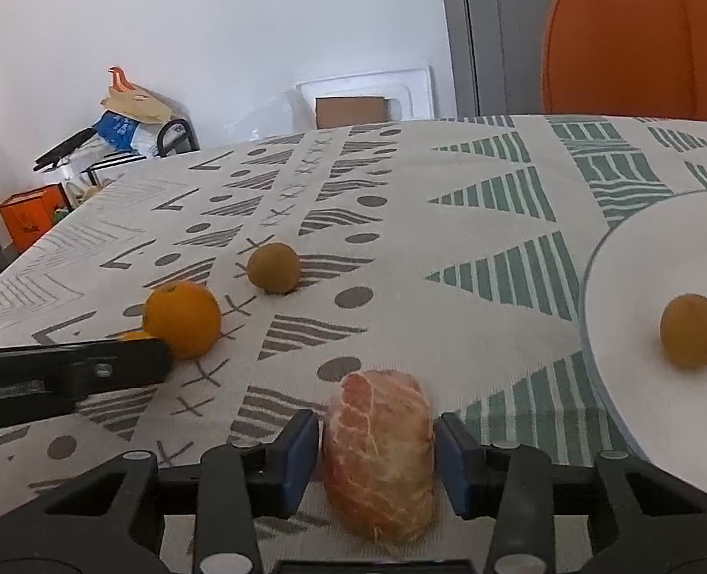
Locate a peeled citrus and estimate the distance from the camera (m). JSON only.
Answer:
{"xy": [379, 454], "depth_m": 0.117}

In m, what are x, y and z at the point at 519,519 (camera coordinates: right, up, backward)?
(0.024, -0.035, -0.066)

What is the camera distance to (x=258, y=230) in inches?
12.09

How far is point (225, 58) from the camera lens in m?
1.630

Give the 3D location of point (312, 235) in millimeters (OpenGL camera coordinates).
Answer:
(-24, 30, -291)

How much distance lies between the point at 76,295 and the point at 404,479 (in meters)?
0.275

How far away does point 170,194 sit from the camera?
0.417 m

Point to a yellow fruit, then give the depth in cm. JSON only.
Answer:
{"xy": [690, 329], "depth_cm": 14.9}

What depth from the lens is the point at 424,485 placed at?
0.118 meters

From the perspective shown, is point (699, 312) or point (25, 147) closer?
point (699, 312)

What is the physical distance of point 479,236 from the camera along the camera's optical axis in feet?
0.858

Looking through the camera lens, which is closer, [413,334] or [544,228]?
[413,334]

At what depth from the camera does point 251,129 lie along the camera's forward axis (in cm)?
159.7

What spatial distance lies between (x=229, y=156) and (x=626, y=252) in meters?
0.384

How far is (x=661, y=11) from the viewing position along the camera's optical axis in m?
0.521

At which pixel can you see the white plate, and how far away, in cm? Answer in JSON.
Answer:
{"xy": [663, 236], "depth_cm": 18.5}

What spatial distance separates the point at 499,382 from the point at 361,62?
1.584 m

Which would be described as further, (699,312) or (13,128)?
(13,128)

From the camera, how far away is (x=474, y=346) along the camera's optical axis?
199 millimetres

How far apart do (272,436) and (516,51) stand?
1559 mm
